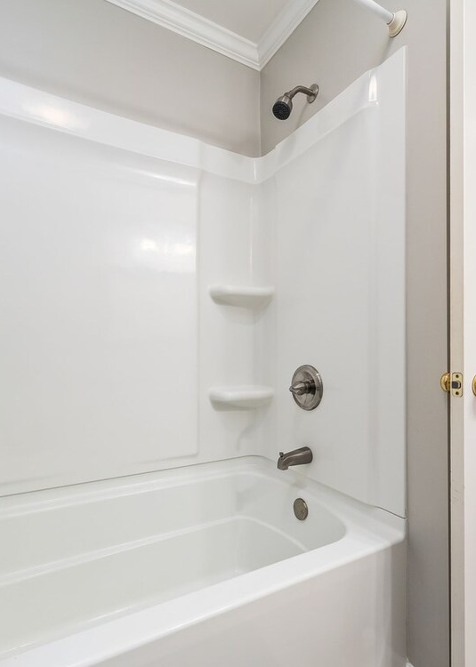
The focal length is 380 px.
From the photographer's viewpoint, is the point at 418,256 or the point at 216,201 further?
the point at 216,201

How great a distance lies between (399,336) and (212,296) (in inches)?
34.4

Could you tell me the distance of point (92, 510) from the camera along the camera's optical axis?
1417 millimetres

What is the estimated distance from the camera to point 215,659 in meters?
0.80

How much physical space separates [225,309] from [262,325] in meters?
0.20

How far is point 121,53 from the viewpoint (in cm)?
165

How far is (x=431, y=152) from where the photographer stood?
1.12 metres

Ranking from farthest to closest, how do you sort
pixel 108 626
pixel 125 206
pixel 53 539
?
pixel 125 206
pixel 53 539
pixel 108 626

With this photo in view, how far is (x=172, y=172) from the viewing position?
1.68 m

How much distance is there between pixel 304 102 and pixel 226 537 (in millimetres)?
1877

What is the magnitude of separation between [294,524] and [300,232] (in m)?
1.19

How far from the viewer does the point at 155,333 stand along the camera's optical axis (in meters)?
1.61

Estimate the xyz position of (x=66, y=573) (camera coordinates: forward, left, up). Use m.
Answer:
(1.31, 0.61, -0.85)

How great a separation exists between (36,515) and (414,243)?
1.55 m

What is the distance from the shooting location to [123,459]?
4.98 ft

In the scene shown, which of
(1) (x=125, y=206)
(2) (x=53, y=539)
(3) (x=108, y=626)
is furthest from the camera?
(1) (x=125, y=206)

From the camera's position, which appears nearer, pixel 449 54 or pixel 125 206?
pixel 449 54

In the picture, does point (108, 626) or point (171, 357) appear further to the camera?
point (171, 357)

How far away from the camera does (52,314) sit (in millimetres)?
1423

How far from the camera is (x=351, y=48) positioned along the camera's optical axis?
4.65ft

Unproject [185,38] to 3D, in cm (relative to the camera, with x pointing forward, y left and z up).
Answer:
(180, 23, 131)

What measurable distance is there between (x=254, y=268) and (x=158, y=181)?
0.57 metres

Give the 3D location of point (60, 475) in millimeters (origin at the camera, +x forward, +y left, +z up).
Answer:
(1401, 661, -530)
